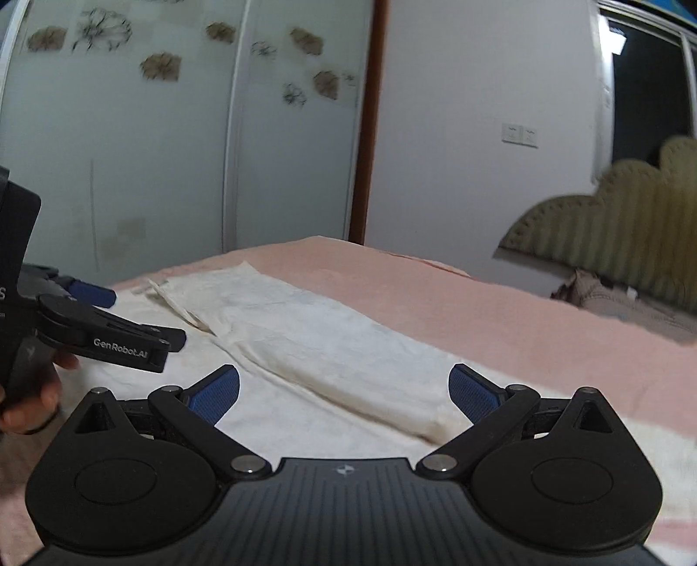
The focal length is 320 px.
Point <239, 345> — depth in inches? 11.9 in.
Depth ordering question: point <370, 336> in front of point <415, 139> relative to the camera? Yes.
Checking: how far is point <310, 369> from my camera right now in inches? 10.6 in.
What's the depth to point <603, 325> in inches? 19.3 in.
